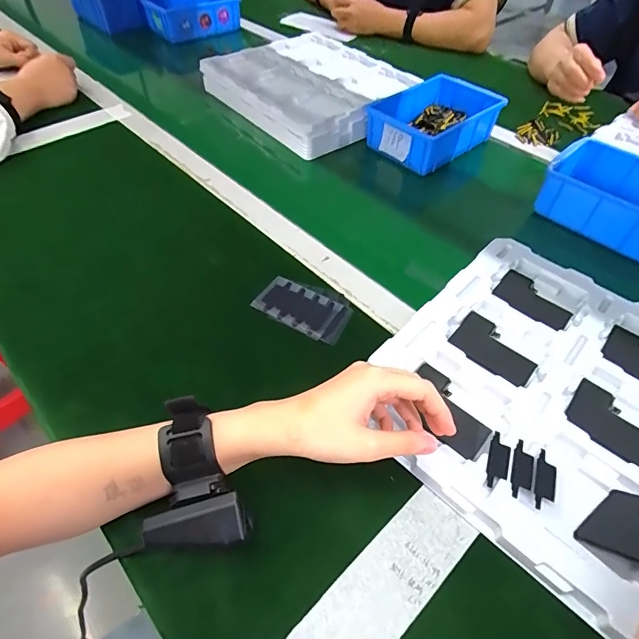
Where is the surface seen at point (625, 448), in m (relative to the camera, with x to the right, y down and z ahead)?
(0.254, 0.107, 0.344)

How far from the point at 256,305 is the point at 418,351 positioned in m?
0.173

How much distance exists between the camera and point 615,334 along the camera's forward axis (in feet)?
1.390

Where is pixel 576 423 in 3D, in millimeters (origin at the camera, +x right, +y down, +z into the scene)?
(218, 89, 352)

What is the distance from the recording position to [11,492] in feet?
0.889

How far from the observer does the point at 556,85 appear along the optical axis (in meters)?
0.700

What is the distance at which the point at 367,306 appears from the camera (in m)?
0.440

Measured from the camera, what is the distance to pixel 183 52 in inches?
41.67

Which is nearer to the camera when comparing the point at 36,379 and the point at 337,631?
the point at 337,631

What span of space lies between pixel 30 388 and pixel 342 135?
53.5 cm

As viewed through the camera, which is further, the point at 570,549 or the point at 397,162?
the point at 397,162

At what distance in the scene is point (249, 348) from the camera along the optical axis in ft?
1.394

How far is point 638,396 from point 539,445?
119 millimetres

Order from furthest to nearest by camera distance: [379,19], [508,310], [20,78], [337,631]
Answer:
1. [379,19]
2. [20,78]
3. [508,310]
4. [337,631]

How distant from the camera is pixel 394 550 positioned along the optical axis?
29.7 centimetres

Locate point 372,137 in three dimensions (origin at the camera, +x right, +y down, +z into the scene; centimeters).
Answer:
(8.2, -28.3, 64.4)

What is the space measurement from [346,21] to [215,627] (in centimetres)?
120.6

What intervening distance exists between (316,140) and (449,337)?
38.1 cm

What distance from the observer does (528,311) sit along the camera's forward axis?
439 mm

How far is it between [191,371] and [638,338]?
0.453 m

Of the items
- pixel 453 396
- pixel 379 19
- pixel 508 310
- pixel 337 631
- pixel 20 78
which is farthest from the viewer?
pixel 379 19

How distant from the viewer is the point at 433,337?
0.405 m
